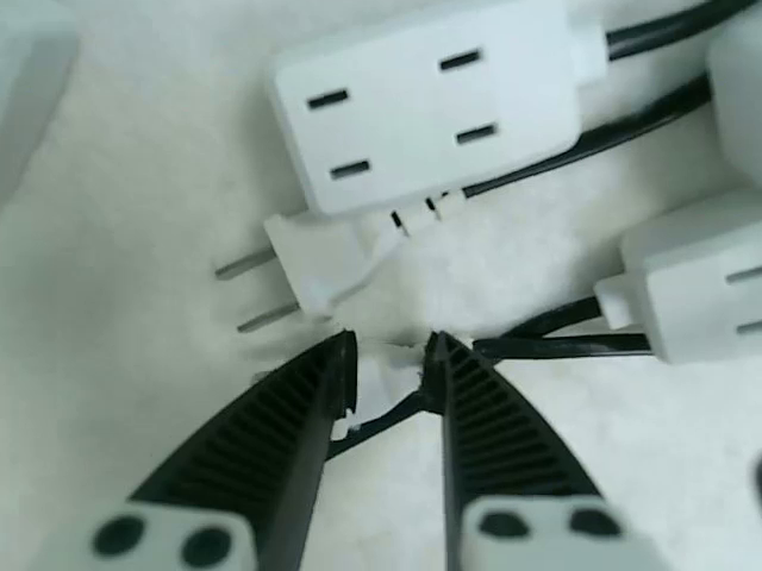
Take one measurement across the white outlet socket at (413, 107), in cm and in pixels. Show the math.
True span ≈ 6.2 cm
Edges: (287, 145), (607, 49)
Apparent span = √((607 − 287)² + (145 − 49)²) = 334 px
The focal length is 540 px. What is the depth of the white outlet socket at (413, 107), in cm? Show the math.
Depth = focal length × true span / apparent span = 540 × 6.2 / 334 = 10.0 cm
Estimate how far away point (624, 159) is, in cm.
12.1
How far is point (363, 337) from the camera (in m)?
0.144
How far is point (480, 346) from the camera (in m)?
0.139
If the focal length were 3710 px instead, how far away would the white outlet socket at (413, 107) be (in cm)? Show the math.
Depth = focal length × true span / apparent span = 3710 × 6.2 / 334 = 68.9 cm
